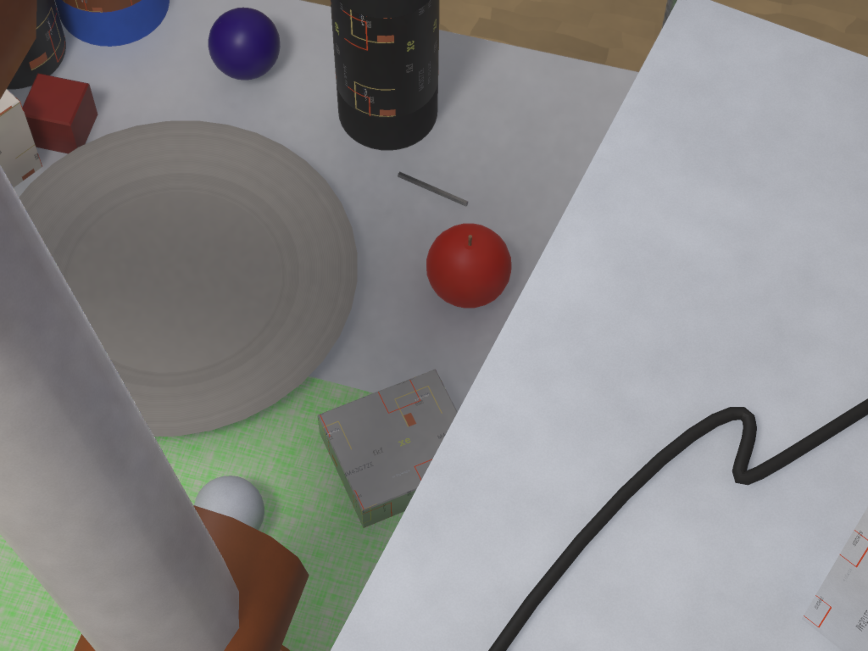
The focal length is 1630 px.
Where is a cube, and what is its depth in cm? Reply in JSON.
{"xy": [59, 113], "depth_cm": 119.3}
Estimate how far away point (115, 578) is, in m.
0.69
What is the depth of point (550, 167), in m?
1.22
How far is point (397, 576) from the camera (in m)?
0.71
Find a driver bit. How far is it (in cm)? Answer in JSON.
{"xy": [432, 189], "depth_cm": 120.6}
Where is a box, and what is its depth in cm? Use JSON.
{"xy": [387, 443], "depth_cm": 107.4}
